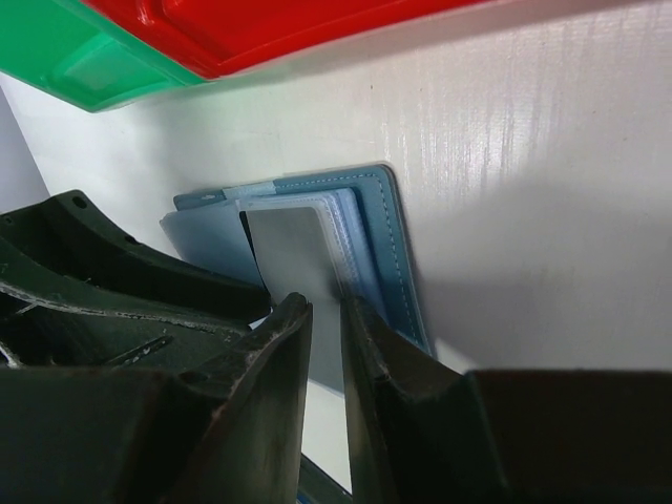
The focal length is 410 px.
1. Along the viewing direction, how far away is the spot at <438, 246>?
approximately 122 mm
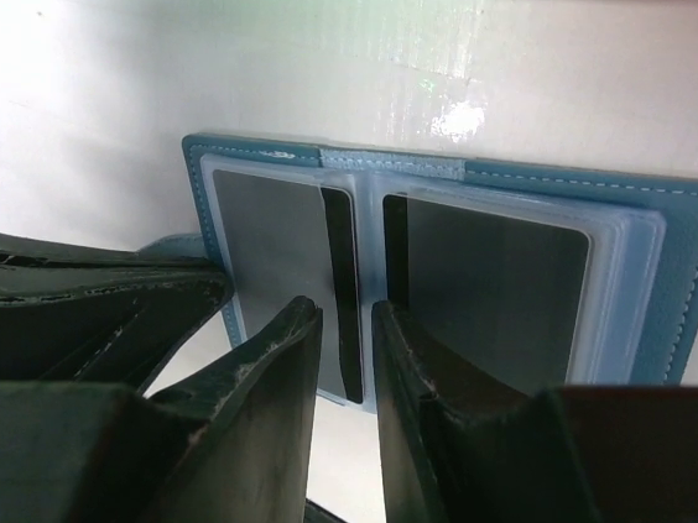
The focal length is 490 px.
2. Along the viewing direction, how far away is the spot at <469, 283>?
approximately 129 mm
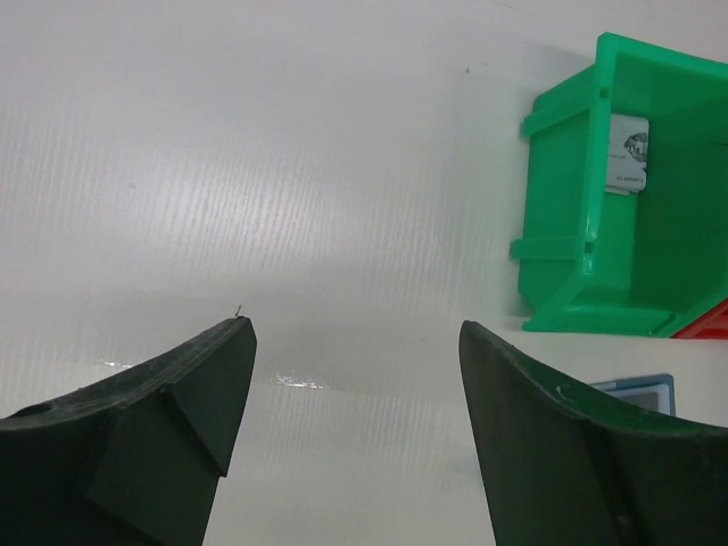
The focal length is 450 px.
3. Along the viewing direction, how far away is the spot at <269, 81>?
approximately 279 mm
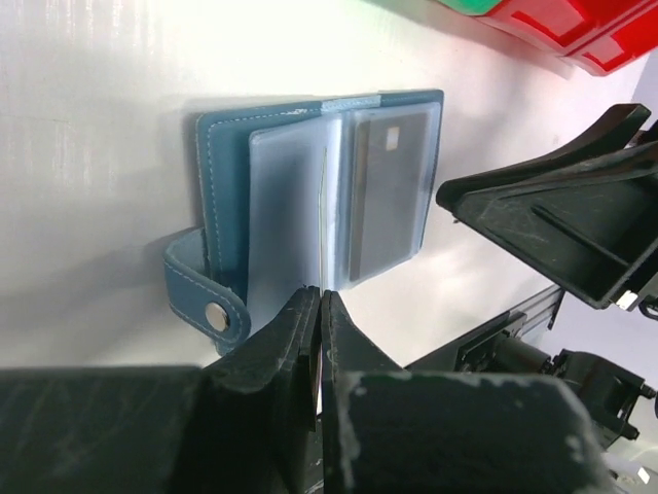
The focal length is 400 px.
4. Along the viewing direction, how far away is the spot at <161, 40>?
approximately 121 mm
